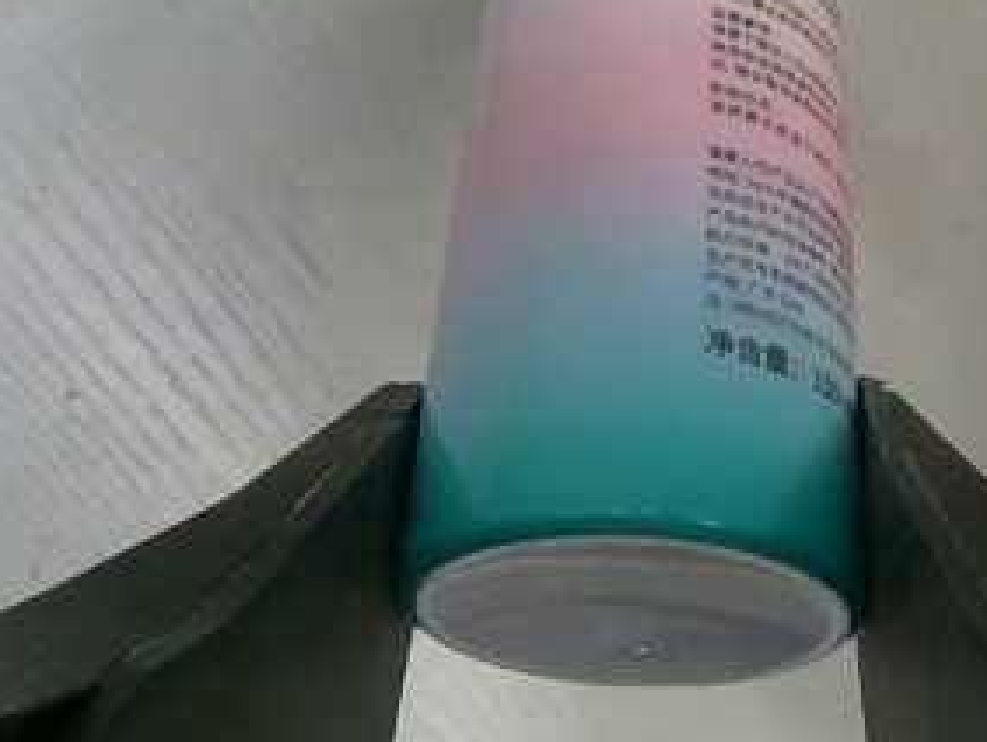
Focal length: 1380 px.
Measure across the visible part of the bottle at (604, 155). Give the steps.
True size ≈ 3.9 cm
Edge pixels: (470, 155), (845, 155)
Apparent size = 845 - 470 = 375 px
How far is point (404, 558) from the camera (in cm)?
12.5
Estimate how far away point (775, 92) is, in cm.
14.1
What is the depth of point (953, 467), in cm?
11.6
